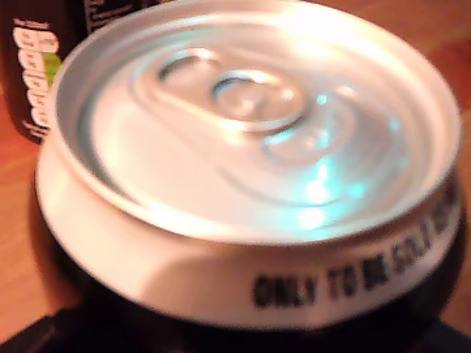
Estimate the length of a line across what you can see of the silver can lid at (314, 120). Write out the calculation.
Actual size: about 5.0 cm
Edge pixels: (54, 120), (459, 120)
Apparent size = 459 - 54 = 405 px
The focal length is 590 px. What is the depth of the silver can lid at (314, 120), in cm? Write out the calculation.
Distance from the camera = focal length * actual size / apparent size = 590 * 5.0 / 405 = 7.3 cm
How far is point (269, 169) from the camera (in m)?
0.07
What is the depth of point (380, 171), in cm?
6.7
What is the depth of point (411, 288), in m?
0.07
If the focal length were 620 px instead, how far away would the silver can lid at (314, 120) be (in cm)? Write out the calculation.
Distance from the camera = focal length * actual size / apparent size = 620 * 5.0 / 405 = 7.7 cm
